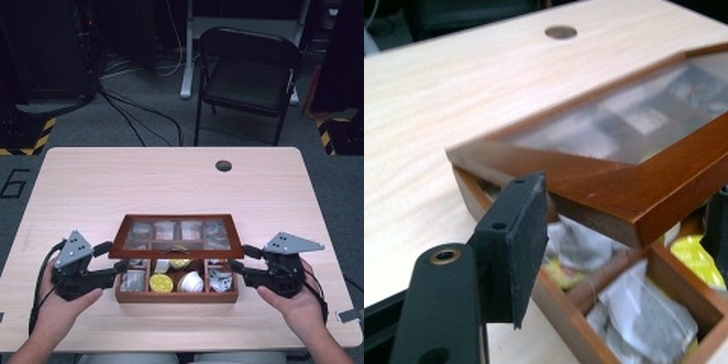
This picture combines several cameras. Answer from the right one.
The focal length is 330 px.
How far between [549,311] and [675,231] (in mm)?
98

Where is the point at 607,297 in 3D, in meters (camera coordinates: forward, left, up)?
(0.170, -0.032, -0.061)

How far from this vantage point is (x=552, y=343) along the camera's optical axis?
20.4cm

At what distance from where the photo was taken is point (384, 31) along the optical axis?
1.929 metres

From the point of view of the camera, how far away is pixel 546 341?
0.205 metres

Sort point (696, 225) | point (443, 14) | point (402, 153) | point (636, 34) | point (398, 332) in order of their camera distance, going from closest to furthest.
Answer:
point (398, 332), point (696, 225), point (402, 153), point (636, 34), point (443, 14)

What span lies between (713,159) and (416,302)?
0.074 metres

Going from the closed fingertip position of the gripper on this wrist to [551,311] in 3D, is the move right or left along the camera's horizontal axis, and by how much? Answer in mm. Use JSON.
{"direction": "left", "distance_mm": 25}

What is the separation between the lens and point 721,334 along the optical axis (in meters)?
0.149

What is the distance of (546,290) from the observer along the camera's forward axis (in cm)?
17.6

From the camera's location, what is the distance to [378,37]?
1.883 m

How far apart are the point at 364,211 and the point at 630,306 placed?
0.223 metres

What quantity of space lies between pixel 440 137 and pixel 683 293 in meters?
0.270

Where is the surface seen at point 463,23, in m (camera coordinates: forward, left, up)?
(1.080, 0.251, 0.495)

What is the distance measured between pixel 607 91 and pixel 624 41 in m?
0.242

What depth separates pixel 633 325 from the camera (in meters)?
0.172

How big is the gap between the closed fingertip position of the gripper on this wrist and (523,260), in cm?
4.7

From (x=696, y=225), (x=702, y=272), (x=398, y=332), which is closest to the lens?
(x=398, y=332)

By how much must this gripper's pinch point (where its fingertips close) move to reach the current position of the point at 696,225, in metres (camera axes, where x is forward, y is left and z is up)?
(0.129, -0.088, -0.026)

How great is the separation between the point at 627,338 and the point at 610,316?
0.57 inches

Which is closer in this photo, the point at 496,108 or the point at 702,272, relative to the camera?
the point at 702,272

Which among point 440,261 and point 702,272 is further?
point 702,272

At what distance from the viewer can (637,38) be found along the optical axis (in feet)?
1.593

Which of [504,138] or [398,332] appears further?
[504,138]

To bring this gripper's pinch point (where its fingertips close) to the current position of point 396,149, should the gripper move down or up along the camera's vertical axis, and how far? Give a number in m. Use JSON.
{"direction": "up", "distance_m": 0.038}

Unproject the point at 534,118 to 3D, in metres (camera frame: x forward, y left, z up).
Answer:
(0.269, 0.008, 0.050)

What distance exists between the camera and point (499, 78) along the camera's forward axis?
419mm
